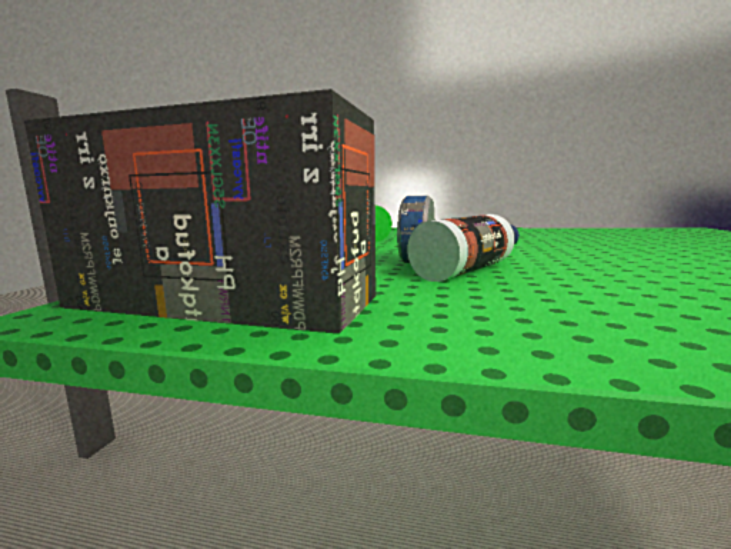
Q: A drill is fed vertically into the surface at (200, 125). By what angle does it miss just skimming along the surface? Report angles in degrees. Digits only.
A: 0
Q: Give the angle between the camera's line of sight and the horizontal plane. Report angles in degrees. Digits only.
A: 12
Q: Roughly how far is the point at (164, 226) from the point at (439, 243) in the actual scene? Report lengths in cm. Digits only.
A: 23
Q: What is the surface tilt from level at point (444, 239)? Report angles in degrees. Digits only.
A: 90
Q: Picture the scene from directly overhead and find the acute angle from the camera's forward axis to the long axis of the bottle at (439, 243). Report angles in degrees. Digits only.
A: 43
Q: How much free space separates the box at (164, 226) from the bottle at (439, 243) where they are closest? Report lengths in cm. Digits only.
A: 8
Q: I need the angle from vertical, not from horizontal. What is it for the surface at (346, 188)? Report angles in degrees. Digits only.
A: 0
